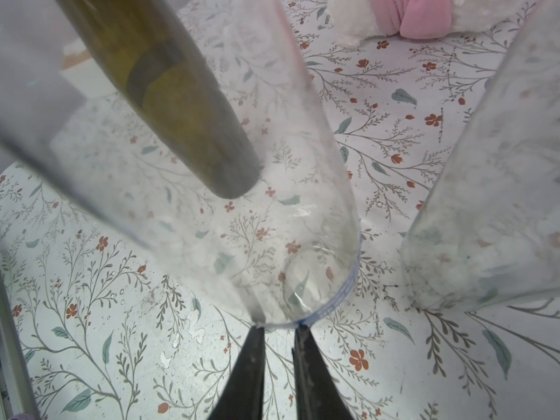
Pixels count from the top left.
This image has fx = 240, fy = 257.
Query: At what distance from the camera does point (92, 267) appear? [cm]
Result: approx. 30.1 cm
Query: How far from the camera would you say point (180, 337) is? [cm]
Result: approx. 23.4 cm
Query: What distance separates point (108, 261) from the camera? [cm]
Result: approx. 29.8 cm
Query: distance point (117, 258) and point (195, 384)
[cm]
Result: approx. 17.7 cm
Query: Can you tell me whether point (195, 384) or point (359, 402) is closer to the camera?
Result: point (359, 402)
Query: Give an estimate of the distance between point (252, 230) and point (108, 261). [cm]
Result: approx. 20.4 cm
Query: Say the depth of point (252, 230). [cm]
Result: approx. 23.7 cm
